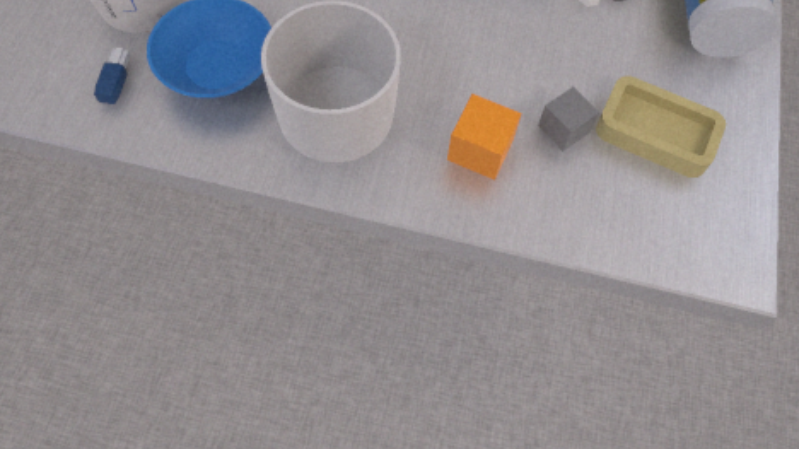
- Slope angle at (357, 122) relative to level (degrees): 88
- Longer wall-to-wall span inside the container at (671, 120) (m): 0.070
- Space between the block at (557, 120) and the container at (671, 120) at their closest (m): 0.005
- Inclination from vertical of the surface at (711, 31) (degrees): 0
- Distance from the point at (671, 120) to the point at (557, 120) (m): 0.094
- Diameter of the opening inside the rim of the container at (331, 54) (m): 0.087
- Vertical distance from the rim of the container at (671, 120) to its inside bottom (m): 0.012
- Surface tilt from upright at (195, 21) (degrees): 42
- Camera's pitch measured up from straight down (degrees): 24
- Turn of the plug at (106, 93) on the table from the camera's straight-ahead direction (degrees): 4
